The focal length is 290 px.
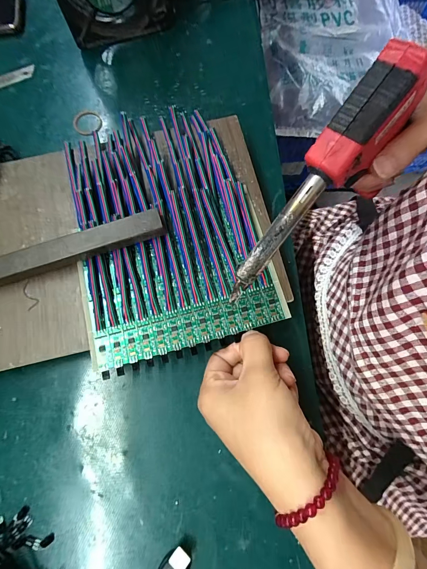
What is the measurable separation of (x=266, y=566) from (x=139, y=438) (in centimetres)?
13.4

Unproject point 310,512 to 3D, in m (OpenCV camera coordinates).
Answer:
(0.050, 0.118, 0.152)

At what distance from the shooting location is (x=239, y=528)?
0.751 feet

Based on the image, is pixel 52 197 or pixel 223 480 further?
pixel 52 197

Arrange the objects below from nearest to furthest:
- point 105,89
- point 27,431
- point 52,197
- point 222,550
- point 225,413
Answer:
point 225,413 < point 222,550 < point 27,431 < point 52,197 < point 105,89

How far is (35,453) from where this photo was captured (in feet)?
0.816

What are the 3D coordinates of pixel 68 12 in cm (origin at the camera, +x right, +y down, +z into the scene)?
(-16.8, -31.5, 34.0)

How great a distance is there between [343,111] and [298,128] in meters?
0.655

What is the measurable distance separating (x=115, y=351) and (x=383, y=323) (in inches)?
8.06

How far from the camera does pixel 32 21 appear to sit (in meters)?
0.378

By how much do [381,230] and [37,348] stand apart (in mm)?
299

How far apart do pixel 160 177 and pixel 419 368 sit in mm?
259

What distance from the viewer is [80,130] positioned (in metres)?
0.336

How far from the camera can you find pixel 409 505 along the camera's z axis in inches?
13.10

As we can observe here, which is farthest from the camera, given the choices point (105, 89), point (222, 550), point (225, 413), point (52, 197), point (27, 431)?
point (105, 89)

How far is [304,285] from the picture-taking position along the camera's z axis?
1.250 feet

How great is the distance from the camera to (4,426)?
0.835ft

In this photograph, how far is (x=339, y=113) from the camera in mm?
176

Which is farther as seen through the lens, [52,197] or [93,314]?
[52,197]

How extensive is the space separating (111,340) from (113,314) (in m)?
0.021

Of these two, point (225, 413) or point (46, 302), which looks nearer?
point (225, 413)

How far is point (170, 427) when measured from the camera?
0.824 ft

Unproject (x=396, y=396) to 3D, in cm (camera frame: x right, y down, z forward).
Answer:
(14.5, 8.9, 23.2)
